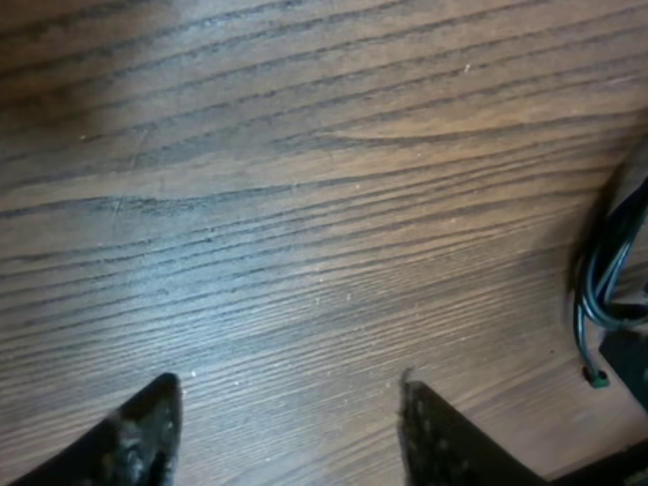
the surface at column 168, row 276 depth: 13.3 centimeters
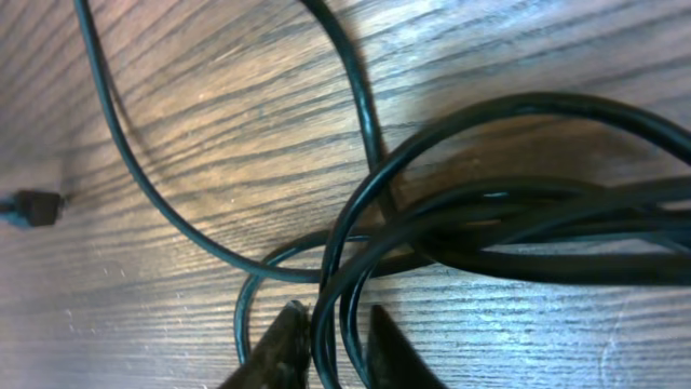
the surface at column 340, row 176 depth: 11.4 centimeters
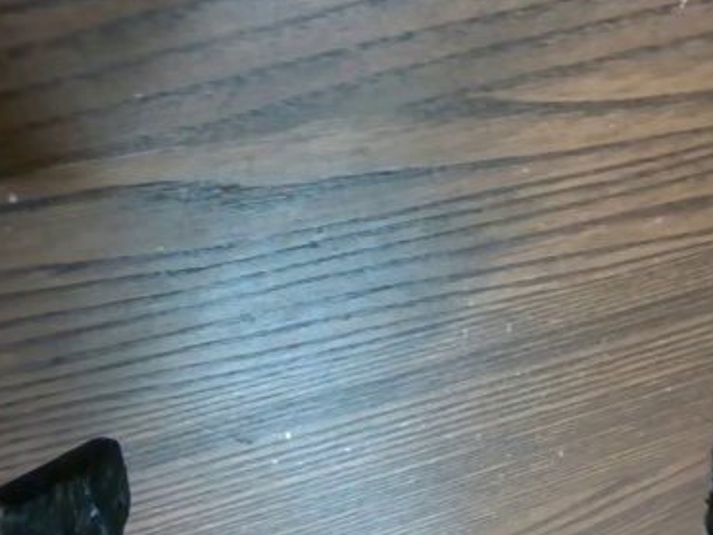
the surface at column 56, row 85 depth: 10.7 centimeters
